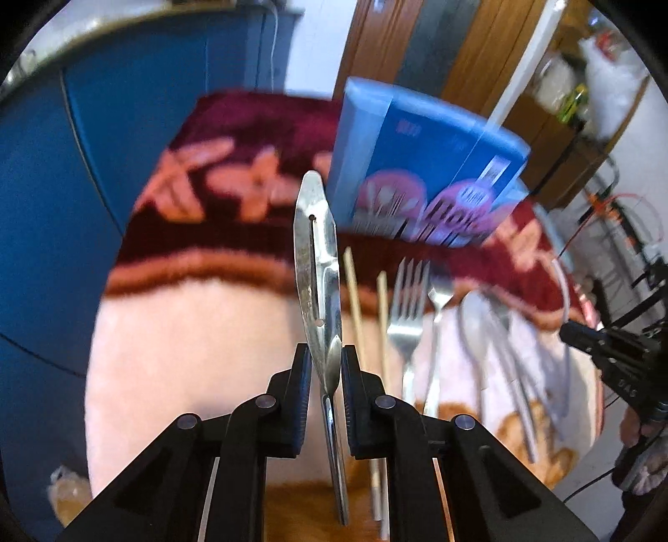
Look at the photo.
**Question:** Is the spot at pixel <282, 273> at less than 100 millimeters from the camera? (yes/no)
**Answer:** No

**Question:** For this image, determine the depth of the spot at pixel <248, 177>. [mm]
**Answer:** Approximately 227 millimeters.

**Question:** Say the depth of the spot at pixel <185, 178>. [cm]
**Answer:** 21.2 centimeters, roughly.

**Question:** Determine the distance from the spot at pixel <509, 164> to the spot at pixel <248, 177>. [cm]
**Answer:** My estimate is 23.4 centimeters.

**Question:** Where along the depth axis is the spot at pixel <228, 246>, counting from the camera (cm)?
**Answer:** That's 18.2 centimeters.

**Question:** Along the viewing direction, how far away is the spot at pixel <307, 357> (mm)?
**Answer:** 111 millimeters, roughly.

